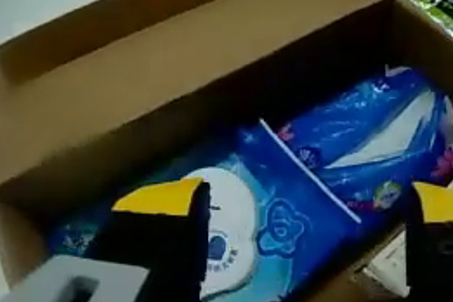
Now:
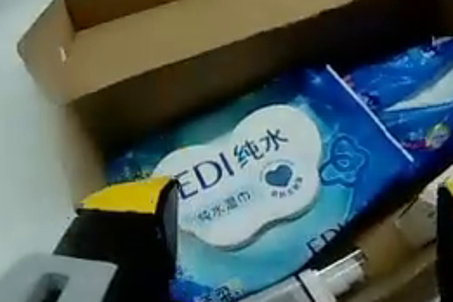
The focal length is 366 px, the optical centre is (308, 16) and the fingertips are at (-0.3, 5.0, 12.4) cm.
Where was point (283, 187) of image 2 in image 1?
[217, 260]
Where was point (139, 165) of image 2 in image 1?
[80, 234]
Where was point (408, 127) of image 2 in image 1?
[353, 187]
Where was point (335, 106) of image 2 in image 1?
[271, 166]
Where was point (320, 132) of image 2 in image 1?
[255, 197]
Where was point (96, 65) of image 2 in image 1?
[25, 136]
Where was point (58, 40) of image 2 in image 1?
out of view
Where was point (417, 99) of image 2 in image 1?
[364, 151]
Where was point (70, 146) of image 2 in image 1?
[2, 230]
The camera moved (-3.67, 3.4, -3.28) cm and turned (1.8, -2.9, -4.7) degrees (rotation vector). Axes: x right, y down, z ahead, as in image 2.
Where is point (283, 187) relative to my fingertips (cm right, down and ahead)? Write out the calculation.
In image 1: (217, 260)
Lens distortion: too large to triangulate
Depth ≈ 19.2 cm
Right of the camera ≈ -1.4 cm
Down from the camera ≈ 9.7 cm
Offset = (right, down, depth) - fingertips = (-1.4, 9.7, 19.2) - (-0.3, 5.0, 12.4) = (-1.1, 4.7, 6.8) cm
Between the fingers? no
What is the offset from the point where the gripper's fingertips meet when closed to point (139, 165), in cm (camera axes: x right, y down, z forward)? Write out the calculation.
In image 1: (80, 234)
Lens distortion: too large to triangulate
Depth ≈ 19.9 cm
Right of the camera ≈ -10.6 cm
Down from the camera ≈ 9.4 cm
Offset = (right, down, depth) - fingertips = (-10.6, 9.4, 19.9) - (-0.3, 5.0, 12.4) = (-10.3, 4.4, 7.5) cm
Between the fingers? no
